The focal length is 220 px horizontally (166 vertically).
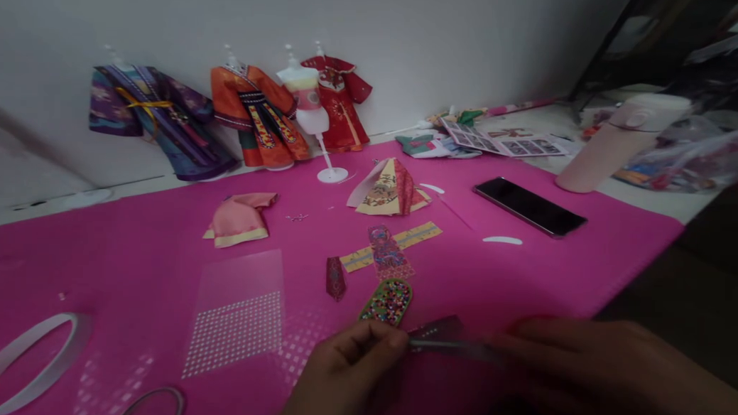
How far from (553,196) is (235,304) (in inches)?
20.11

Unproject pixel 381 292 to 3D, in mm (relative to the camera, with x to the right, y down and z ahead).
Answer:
(16, 129, 264)

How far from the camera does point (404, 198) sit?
14.56 inches

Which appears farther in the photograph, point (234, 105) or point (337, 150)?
point (337, 150)

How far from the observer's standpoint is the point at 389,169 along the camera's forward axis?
16.23 inches

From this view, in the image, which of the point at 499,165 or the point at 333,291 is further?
the point at 499,165

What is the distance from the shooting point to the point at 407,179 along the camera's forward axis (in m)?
0.398

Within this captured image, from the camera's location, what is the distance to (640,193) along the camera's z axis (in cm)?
36.9

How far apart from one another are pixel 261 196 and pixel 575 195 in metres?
0.558

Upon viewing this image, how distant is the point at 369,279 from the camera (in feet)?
0.917

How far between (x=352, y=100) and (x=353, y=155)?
0.517 ft

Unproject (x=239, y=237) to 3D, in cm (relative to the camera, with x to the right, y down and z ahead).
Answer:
(-18.2, 5.5, 33.5)

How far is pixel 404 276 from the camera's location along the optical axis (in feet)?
0.909

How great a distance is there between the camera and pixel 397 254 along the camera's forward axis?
0.301 meters

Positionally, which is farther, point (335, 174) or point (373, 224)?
point (335, 174)

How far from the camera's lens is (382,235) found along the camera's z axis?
1.081ft

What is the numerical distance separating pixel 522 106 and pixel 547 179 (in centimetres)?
54.6

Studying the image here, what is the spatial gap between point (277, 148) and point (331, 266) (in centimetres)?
32.1

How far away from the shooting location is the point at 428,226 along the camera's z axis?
13.34 inches

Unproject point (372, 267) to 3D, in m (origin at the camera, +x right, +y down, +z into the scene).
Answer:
(0.005, 0.102, 0.292)

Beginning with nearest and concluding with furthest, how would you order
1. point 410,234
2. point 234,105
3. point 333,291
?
point 333,291
point 410,234
point 234,105

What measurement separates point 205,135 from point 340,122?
0.256 m

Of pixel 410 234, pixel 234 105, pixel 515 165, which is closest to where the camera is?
pixel 410 234
